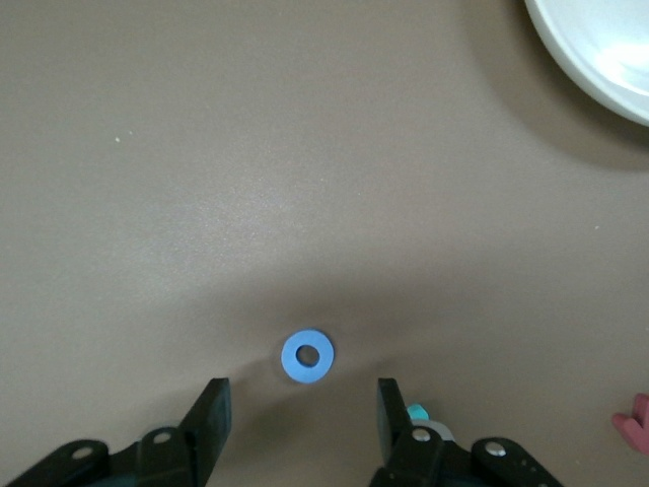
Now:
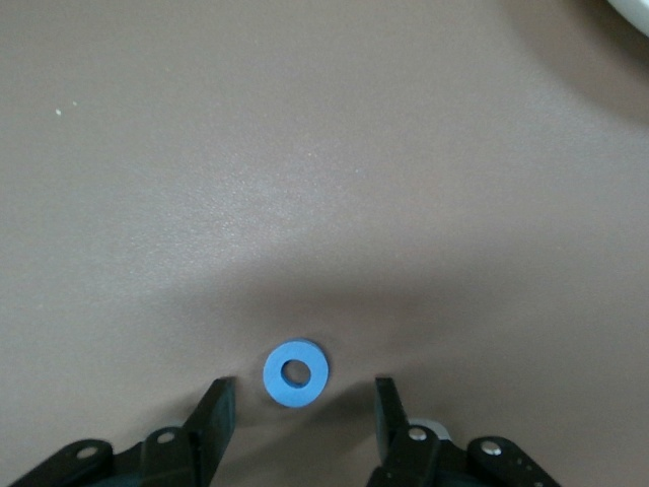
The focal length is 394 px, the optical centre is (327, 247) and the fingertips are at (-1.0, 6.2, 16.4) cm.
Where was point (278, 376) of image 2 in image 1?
[293, 358]
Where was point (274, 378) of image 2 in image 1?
[290, 360]
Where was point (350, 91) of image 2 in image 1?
[355, 129]
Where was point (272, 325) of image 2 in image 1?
[286, 317]
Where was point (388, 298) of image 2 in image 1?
[383, 297]
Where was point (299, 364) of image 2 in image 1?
[310, 349]
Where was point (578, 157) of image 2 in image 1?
[536, 187]
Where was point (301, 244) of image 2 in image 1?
[313, 251]
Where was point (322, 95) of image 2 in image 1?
[333, 132]
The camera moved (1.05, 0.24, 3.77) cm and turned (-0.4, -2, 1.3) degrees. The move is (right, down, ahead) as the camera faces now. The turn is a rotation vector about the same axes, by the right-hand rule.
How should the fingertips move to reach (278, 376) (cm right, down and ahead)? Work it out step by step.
In image 1: (293, 358)
Lens distortion: small
With the camera's turn undone = (293, 358) rotated by (0.4, 2, -1.3) degrees = (309, 355)
Shift in x = 309 - 278 = 31 px
Pixels from centre = 309 - 327 = -18 px
Depth = (focal length × move right - pixels from centre × move ahead) / shift = (394 × 1.05 - (-18) × 3.77) / 31 = (413.7 - (-67.86)) / 31 = 481.56 / 31 = 15.5 cm
Right of the camera = (x - centre x) × depth / focal length = (278 - 327) × 15.5 / 394 = -1.9 cm
Down from the camera = (y - centre y) × depth / focal length = (376 - 247) × 15.5 / 394 = 5.1 cm
Offset = (right, down, depth) - fingertips = (-1.9, 5.1, 15.5) - (-1.0, 6.2, 16.4) = (-0.9, -1.1, -0.9) cm
Between the fingers? maybe
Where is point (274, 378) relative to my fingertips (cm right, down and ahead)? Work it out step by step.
In image 1: (290, 360)
Lens distortion: small
With the camera's turn undone = (290, 360) rotated by (0.4, 2, -1.3) degrees = (306, 357)
Shift in x = 306 - 274 = 32 px
Pixels from centre = 306 - 327 = -21 px
Depth = (focal length × move right - pixels from centre × move ahead) / shift = (394 × 1.05 - (-21) × 3.77) / 32 = (413.7 - (-79.17)) / 32 = 492.87 / 32 = 15.4 cm
Right of the camera = (x - centre x) × depth / focal length = (274 - 327) × 15.4 / 394 = -2.1 cm
Down from the camera = (y - centre y) × depth / focal length = (378 - 247) × 15.4 / 394 = 5.1 cm
Offset = (right, down, depth) - fingertips = (-2.1, 5.1, 15.4) - (-1.0, 6.2, 16.4) = (-1.1, -1.1, -1.0) cm
Between the fingers? maybe
